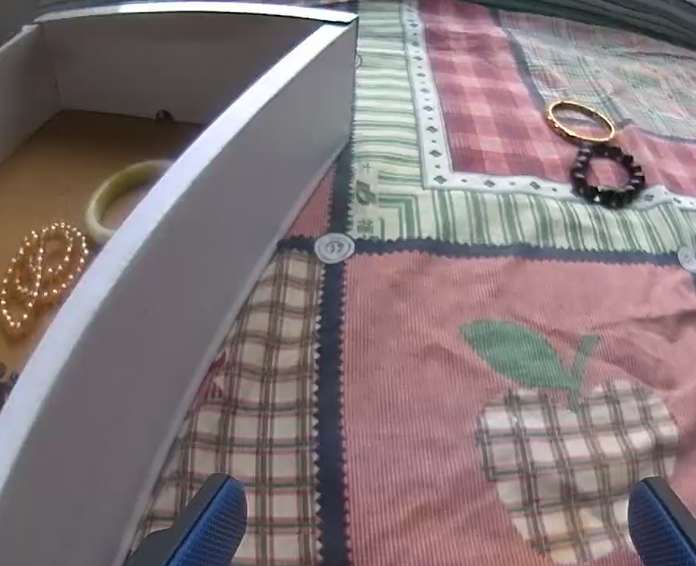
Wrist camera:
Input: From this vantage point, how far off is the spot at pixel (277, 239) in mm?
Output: Somewhere near 285 mm.
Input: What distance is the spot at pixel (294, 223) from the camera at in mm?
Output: Roughly 297 mm from the viewpoint.
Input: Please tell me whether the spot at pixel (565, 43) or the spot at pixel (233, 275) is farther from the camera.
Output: The spot at pixel (565, 43) is the more distant one.
